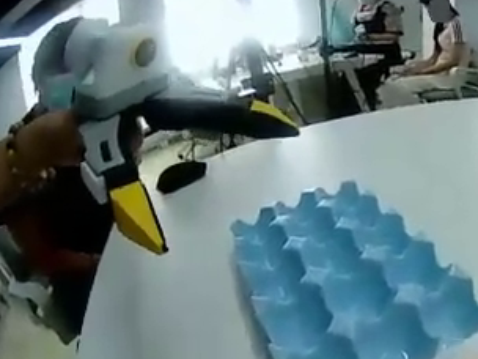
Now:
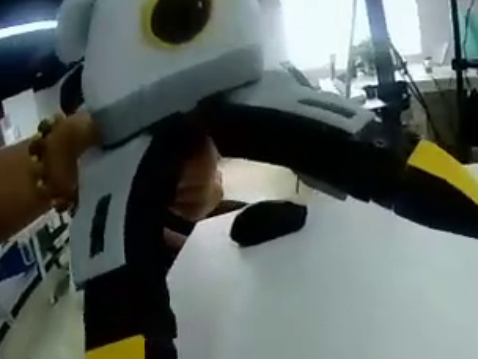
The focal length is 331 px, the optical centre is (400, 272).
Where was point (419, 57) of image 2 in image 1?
[294, 47]
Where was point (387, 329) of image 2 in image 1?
[256, 205]
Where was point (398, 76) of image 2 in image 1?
[266, 69]
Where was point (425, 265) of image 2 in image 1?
[279, 177]
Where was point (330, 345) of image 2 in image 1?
[226, 218]
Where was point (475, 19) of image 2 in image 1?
[340, 9]
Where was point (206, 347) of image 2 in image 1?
hidden
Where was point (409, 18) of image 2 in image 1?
[286, 10]
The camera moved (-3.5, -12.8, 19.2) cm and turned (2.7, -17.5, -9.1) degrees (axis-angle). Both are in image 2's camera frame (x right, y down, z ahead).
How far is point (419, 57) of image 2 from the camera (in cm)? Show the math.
In image 1: (294, 47)
Lens distortion: too large to triangulate
Depth ≈ 354.8 cm
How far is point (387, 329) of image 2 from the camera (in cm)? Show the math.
In image 1: (256, 205)
Lens distortion: too large to triangulate
Depth ≈ 24.3 cm
